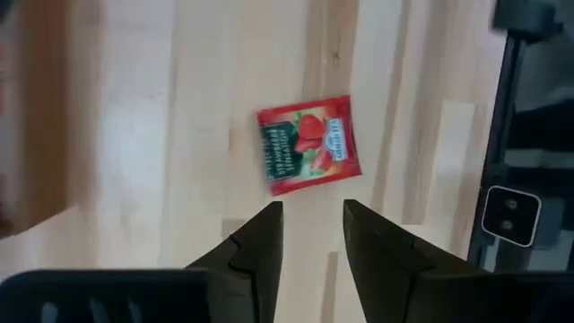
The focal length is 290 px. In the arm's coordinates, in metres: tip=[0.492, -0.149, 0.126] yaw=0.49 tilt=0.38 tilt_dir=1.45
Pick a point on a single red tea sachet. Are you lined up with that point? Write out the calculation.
Single red tea sachet: pixel (308, 143)
Spot straight below the gripper: (269, 183)
Error right in the image ≈ 0.029 m
Error up in the image ≈ 0.031 m
Image right, in the arm's axes = (cos(yaw), sin(yaw)) = (cos(0.49), sin(0.49)) = (0.882, 0.471)
Image up, in the arm's axes = (-sin(yaw), cos(yaw)) = (-0.471, 0.882)
Move = error right × image right + error up × image up = 0.029 × (0.882, 0.471) + 0.031 × (-0.471, 0.882) = (0.011, 0.041) m
Goal = tip + move = (0.492, -0.149) + (0.011, 0.041) = (0.503, -0.108) m
Length of the move = √(0.011² + 0.041²) = 0.042 m
Lined up (within 0.02 m)? 0.042 ≥ 0.02, so no
